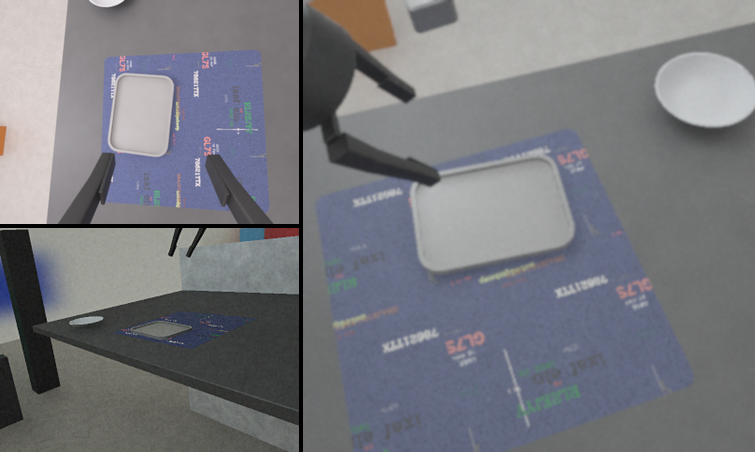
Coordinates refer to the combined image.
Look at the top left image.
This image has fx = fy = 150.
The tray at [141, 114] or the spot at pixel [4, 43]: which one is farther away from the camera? the spot at pixel [4, 43]
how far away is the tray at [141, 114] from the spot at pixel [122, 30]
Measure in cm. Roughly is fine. 24 cm
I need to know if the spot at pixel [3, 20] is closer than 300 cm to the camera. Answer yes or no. yes
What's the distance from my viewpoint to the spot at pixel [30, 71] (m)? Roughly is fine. 1.53 m
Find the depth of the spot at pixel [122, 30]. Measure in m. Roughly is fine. 0.43 m
